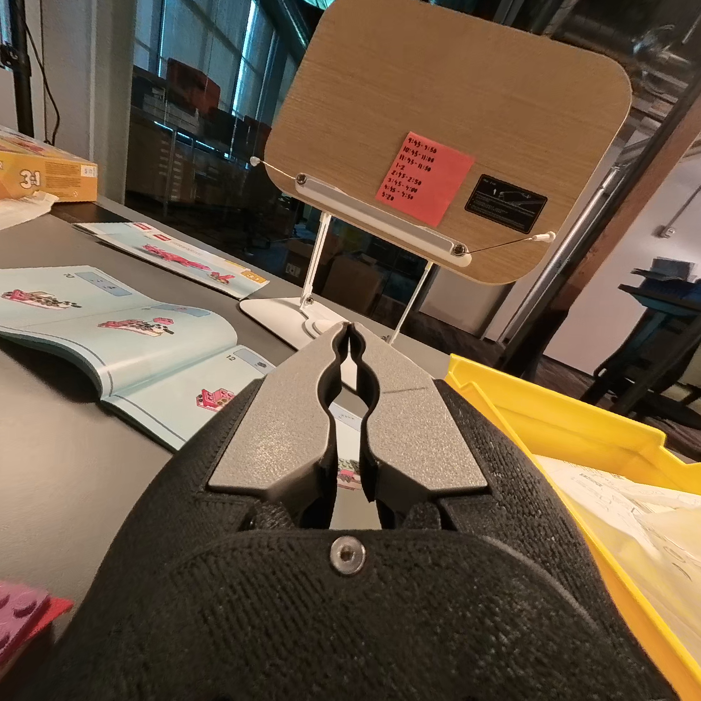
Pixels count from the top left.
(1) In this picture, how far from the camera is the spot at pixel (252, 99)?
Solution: 4.40 m.
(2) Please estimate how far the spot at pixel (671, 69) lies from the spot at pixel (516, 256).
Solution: 3.34 m.
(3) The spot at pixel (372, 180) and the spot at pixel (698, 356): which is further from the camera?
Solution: The spot at pixel (698, 356).
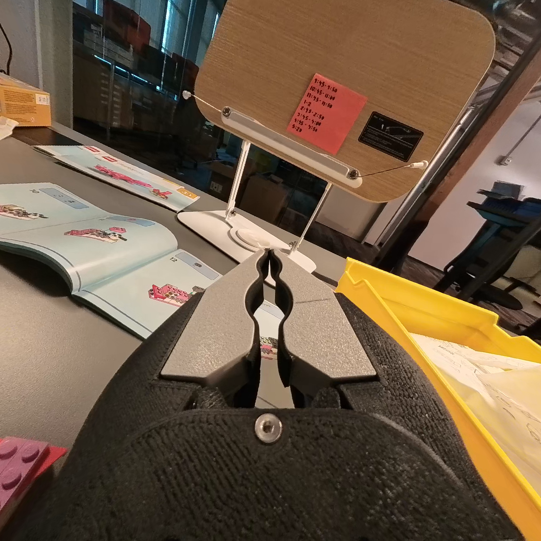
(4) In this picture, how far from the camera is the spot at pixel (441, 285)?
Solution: 2.03 m.
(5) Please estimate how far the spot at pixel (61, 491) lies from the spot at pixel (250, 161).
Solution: 3.53 m.
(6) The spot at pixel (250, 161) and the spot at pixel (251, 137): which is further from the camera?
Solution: The spot at pixel (250, 161).
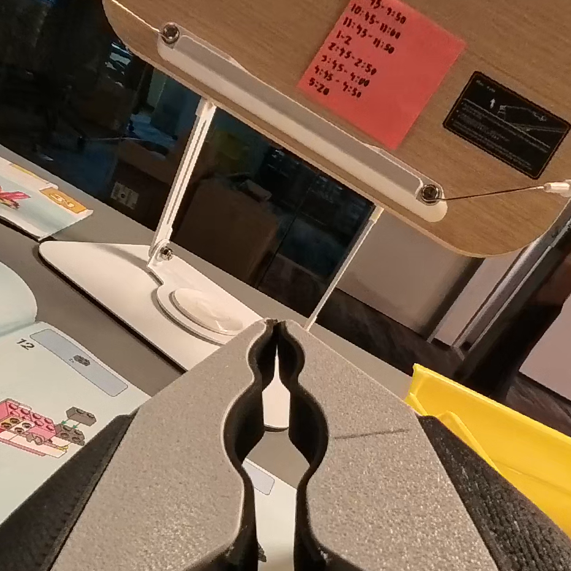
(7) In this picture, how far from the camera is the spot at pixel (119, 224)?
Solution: 0.51 m.
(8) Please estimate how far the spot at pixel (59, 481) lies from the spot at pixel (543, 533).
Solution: 0.08 m.
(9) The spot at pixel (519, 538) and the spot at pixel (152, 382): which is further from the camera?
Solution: The spot at pixel (152, 382).
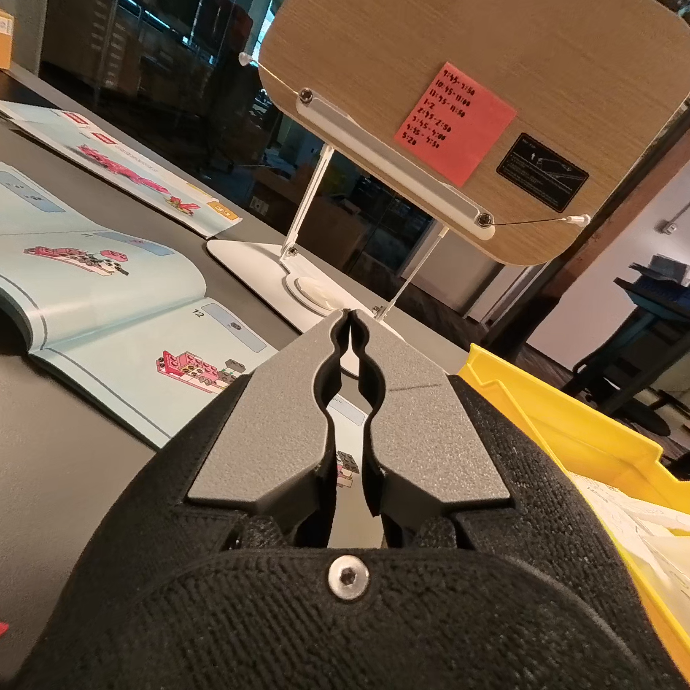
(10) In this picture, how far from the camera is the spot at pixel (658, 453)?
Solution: 0.27 m.
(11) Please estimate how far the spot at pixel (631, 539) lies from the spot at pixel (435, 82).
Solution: 0.36 m.
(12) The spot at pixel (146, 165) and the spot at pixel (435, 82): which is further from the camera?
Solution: The spot at pixel (146, 165).
